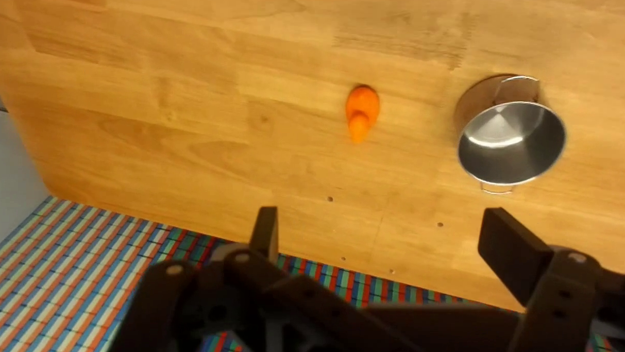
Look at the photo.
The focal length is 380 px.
Q1. distance camera point (135, 91)
(in inches) Roughly is fine.
A1. 20 inches, roughly.

Q2. Let me know how far beyond the duck at (364, 105) point (375, 245) sits along the viewing direction. (in inches) Roughly is fine.
A2. 7 inches, approximately.

Q3. Give the depth of the pot at (513, 142) relative to the camera. (in inches) Roughly is fine.
A3. I'd say 17 inches.

Q4. I'm wondering how far the duck at (364, 105) is from point (493, 158). (in inches) Roughly is fine.
A4. Best guess: 6 inches.

Q5. Estimate the distance between the camera and point (493, 158). (in inches) Roughly is fine.
A5. Around 17 inches.

